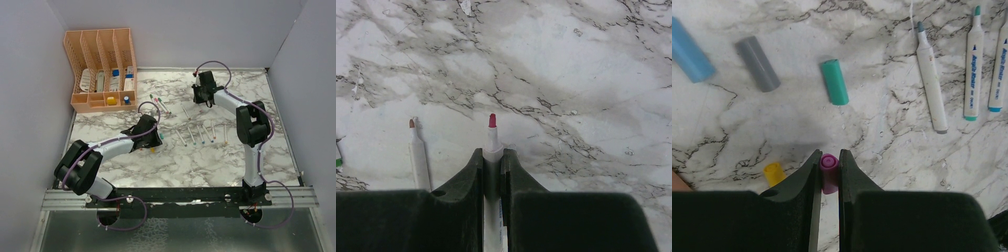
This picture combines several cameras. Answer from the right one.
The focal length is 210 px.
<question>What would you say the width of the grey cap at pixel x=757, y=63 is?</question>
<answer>13 mm.</answer>
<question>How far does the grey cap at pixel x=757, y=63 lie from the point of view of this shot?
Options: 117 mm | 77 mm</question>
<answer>117 mm</answer>
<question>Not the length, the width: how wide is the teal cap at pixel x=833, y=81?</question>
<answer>14 mm.</answer>
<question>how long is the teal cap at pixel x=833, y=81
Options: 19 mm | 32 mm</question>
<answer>32 mm</answer>
